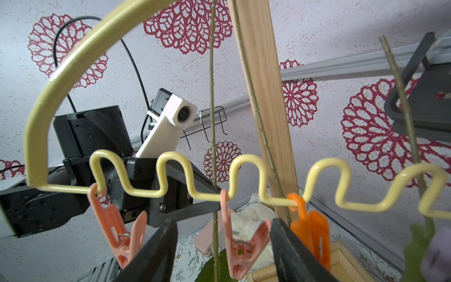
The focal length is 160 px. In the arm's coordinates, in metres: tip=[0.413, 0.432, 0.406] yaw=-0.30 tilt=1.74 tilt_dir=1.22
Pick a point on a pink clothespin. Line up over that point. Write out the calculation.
Pink clothespin: pixel (240, 246)
Where the gripper would land: (224, 228)
Gap right in the image: about 0.003 m
Gap up in the image: about 0.014 m (measured in the arm's xy plane; from this camera angle, the point appears below the landing spot)
Image right, in the arm's axes = (cos(yaw), sin(yaw)) = (cos(-0.30), sin(-0.30)) = (0.955, -0.296)
Image up, in the arm's axes = (-sin(yaw), cos(yaw)) = (0.296, 0.955)
Move = gap right * image right + gap up * image up = 0.003 * (0.955, -0.296) + 0.014 * (0.296, 0.955) = (0.007, 0.012) m
New position = tip + move = (0.413, 0.432) + (0.007, 0.012) = (0.420, 0.444) m
Distance to move = sqrt(0.007^2 + 0.012^2) = 0.014 m
Lined up before the move (within 0.02 m)? 0.014 < 0.02, so yes
